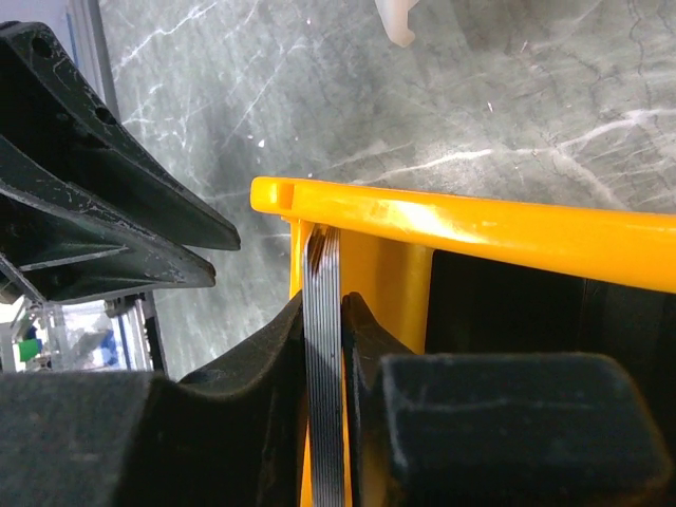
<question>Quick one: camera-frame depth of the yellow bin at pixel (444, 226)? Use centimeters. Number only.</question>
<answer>8.2</answer>
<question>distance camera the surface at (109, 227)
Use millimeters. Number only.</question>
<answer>165</answer>
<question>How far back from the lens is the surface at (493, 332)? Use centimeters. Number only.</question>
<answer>14.7</answer>
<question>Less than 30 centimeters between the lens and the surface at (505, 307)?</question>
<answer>Yes.</answer>
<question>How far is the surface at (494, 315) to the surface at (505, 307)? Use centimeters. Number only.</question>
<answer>0.5</answer>
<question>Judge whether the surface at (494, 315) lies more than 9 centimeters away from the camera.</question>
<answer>Yes.</answer>
